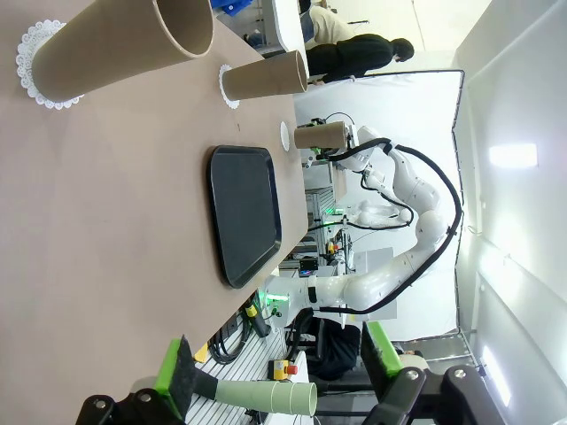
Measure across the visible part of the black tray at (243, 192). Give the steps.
True span ≈ 26.1 cm
Edges: (237, 146), (253, 275)
Apparent span = sqrt((253 - 237)^2 + (275 - 146)^2) = 130 px
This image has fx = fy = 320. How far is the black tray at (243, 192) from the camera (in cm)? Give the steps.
Distance from the camera = focal length * true span / apparent span = 320 * 26.1 / 130 = 64.2 cm
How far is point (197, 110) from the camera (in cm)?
49.8
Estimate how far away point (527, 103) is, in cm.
203.9
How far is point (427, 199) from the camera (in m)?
1.008
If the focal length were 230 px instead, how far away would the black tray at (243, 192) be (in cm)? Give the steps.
Distance from the camera = focal length * true span / apparent span = 230 * 26.1 / 130 = 46.2 cm
